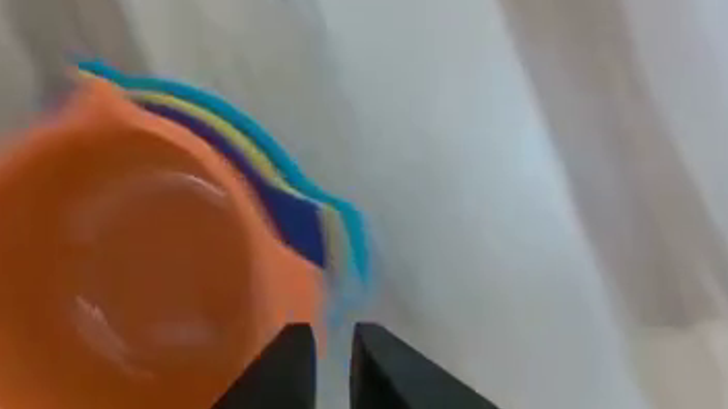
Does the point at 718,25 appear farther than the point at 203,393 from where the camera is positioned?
Yes

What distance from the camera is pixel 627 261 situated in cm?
18.0

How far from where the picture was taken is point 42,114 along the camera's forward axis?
0.637 feet

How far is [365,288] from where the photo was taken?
7.28 inches

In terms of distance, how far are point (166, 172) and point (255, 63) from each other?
54mm

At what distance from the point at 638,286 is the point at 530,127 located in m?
0.05

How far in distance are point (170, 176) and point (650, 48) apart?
0.12 meters

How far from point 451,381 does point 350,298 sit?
10.3 centimetres

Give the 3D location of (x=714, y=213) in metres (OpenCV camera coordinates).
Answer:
(0.085, 0.003, 0.179)

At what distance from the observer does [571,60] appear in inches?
7.18

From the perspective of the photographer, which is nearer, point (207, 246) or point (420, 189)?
point (207, 246)

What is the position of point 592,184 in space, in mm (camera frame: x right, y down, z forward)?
(57, -5, 181)

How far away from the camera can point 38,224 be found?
0.14 m

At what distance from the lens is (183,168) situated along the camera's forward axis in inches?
5.73

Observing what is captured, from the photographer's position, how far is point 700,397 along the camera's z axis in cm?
17.8

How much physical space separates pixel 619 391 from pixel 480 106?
8.2 centimetres

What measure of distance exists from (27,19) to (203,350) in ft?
0.39

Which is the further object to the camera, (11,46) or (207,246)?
(11,46)

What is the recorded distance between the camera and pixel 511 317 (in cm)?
18.2

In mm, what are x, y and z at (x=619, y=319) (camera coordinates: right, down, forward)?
(64, 30, 180)

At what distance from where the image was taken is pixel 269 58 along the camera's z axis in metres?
0.19
